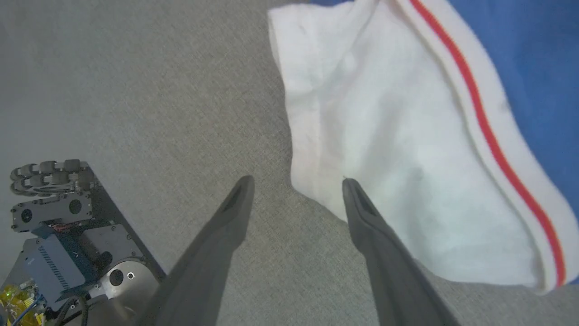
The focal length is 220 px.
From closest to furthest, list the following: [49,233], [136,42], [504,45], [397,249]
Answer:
[397,249], [504,45], [136,42], [49,233]

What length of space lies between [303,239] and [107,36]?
8.44 inches

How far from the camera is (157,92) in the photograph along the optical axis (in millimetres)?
166

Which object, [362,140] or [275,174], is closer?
[362,140]

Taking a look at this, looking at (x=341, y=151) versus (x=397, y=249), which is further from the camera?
(x=341, y=151)

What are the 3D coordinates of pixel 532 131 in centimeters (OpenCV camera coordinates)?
(14.5, -1.8, 12.6)

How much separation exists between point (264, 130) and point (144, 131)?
93 mm

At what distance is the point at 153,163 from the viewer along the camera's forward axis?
165 mm

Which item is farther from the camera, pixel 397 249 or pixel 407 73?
pixel 407 73

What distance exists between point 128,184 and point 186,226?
0.179ft

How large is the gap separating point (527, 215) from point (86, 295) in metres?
0.465

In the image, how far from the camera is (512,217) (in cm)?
12.7

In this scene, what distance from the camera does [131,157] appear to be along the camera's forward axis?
0.167 meters

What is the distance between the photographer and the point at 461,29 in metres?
0.128

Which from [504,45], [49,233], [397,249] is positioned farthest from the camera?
[49,233]

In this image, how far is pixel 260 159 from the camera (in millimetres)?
157

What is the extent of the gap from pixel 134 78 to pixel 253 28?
0.323 feet

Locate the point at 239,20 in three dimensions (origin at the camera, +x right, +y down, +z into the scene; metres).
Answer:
(-0.034, -0.099, 0.154)

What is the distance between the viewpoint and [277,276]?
0.508 ft

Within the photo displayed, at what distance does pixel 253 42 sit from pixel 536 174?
0.639 feet

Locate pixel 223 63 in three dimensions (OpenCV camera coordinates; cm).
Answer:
(-4.6, -7.0, 15.7)

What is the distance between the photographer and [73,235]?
0.304 meters

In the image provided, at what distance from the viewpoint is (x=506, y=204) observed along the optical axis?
0.128 m
